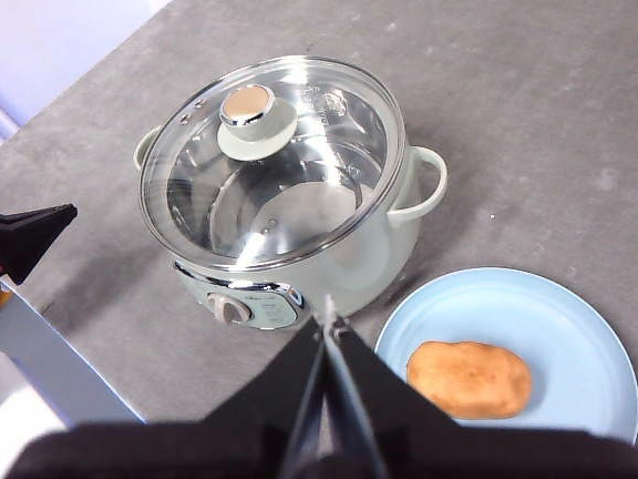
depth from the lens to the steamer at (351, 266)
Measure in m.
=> That's 0.410 m.
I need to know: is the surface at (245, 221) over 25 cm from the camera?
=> yes
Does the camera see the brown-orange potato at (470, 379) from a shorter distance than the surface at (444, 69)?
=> yes
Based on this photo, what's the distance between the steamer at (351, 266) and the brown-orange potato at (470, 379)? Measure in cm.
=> About 12.4 cm, straight-line.
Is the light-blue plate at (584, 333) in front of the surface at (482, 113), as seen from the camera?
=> yes
